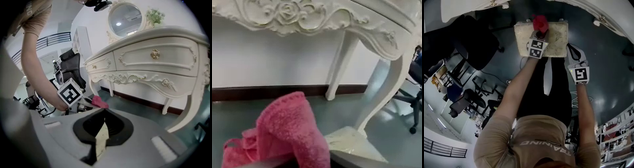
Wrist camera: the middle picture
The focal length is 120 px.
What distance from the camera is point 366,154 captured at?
0.494 ft

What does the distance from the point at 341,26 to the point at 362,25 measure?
0.161ft

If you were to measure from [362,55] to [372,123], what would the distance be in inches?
20.99

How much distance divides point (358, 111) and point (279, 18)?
0.902 metres

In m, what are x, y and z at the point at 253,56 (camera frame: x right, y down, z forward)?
(-0.347, -0.150, 0.602)

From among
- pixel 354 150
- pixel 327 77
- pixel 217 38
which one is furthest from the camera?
pixel 327 77

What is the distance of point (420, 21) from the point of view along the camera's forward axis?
11.02 inches

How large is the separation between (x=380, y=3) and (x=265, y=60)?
606mm

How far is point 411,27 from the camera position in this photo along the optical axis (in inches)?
10.78

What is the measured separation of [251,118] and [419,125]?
4.727 feet

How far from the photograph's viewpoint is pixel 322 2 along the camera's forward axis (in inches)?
7.33

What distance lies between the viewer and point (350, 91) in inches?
41.68

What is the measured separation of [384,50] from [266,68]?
607mm

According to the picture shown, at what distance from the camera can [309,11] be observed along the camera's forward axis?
0.186m

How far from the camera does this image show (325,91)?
946 millimetres

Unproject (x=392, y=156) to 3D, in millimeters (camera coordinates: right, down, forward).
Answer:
(510, 484, 649)

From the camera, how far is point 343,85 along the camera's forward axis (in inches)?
38.95

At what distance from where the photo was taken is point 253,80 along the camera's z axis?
2.210 ft

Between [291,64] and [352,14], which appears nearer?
[352,14]

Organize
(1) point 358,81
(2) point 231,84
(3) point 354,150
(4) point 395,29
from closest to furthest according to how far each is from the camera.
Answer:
1. (3) point 354,150
2. (4) point 395,29
3. (2) point 231,84
4. (1) point 358,81

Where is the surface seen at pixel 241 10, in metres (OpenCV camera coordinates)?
(-0.110, -0.108, 0.144)

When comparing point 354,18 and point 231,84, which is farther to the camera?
point 231,84

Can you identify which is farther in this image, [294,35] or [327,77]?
[327,77]
